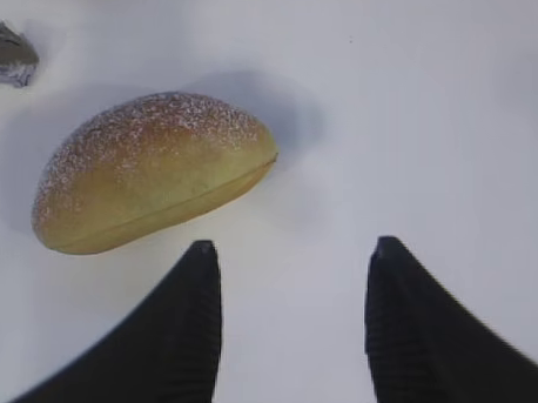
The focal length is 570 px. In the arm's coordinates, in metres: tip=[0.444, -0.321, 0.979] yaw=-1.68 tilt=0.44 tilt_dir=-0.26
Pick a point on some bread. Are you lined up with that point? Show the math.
Bread: pixel (150, 172)
Spot straight below the gripper: (260, 182)
Gap right in the picture ≈ -0.049 m
Gap up in the picture ≈ 0.010 m
Picture right, in the arm's axes = (cos(yaw), sin(yaw)) = (cos(-1.68), sin(-1.68)) = (-0.109, -0.994)
Picture up, in the arm's axes = (-sin(yaw), cos(yaw)) = (0.994, -0.109)
Move = gap right × picture right + gap up × picture up = -0.049 × (-0.109, -0.994) + 0.010 × (0.994, -0.109) = (0.015, 0.048) m
Goal = tip + move = (0.444, -0.321) + (0.015, 0.048) = (0.459, -0.273) m
Length of the move = √(0.015² + 0.048²) = 0.050 m
Lined up (within 0.02 m)? 0.050 ≥ 0.02, so no
